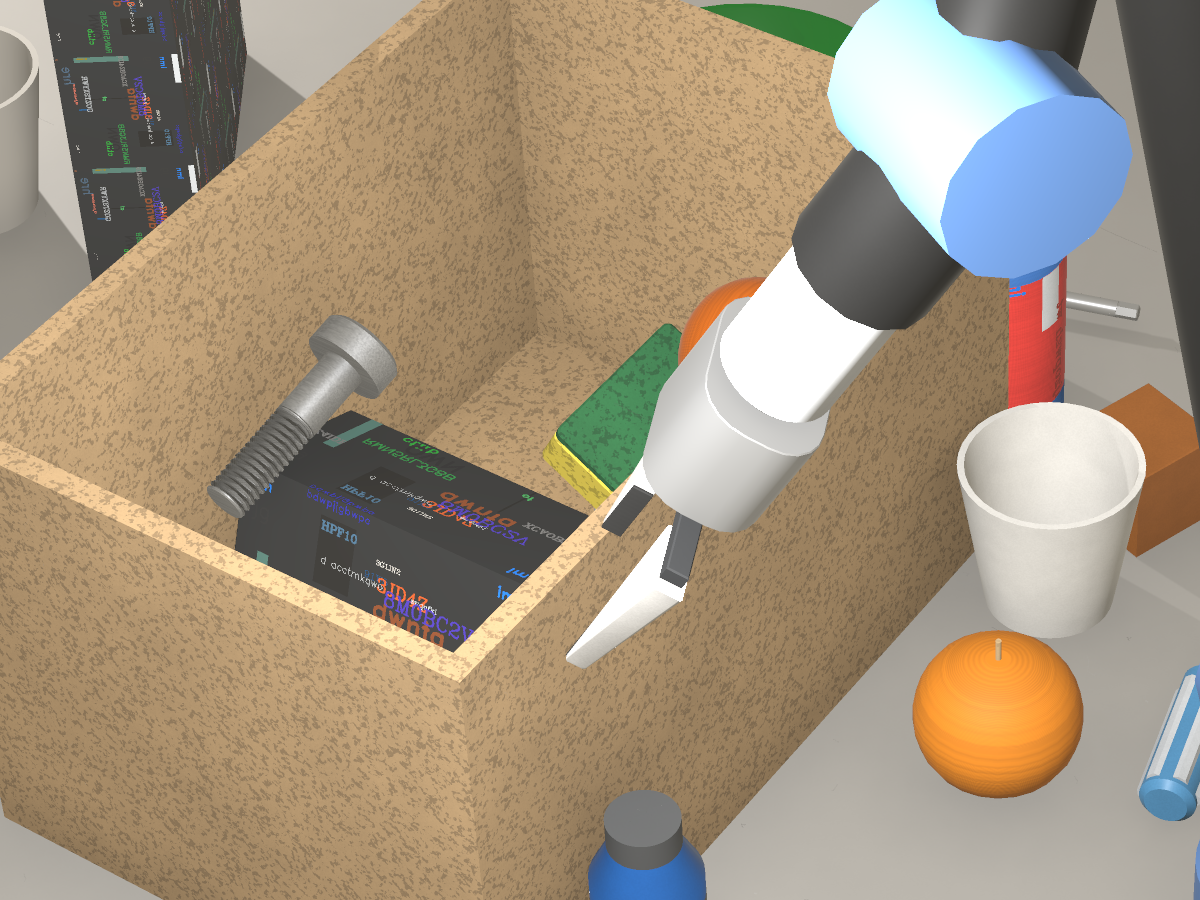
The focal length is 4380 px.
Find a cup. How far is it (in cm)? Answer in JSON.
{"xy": [1050, 513], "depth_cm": 191.0}
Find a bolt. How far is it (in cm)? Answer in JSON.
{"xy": [306, 409], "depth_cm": 182.9}
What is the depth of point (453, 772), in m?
1.61
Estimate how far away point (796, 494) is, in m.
1.75
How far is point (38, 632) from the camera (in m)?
1.73
